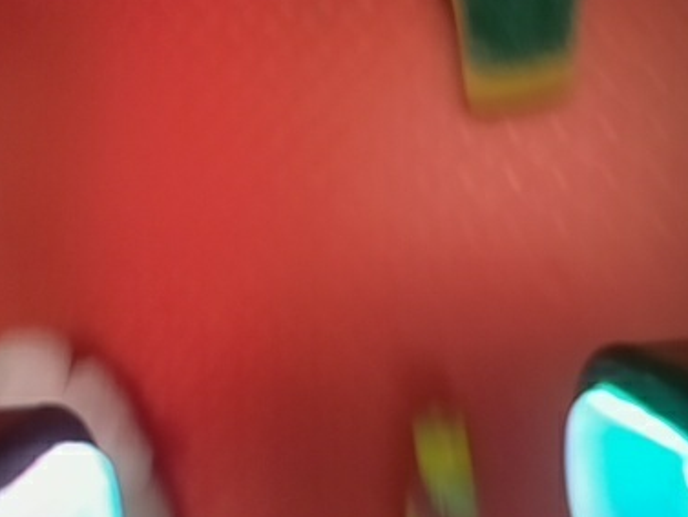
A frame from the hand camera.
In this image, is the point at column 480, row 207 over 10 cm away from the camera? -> yes
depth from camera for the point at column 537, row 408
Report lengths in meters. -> 0.153 m
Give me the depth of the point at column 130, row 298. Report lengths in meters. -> 0.182 m
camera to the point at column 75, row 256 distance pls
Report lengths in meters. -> 0.187 m
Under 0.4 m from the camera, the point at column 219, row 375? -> yes
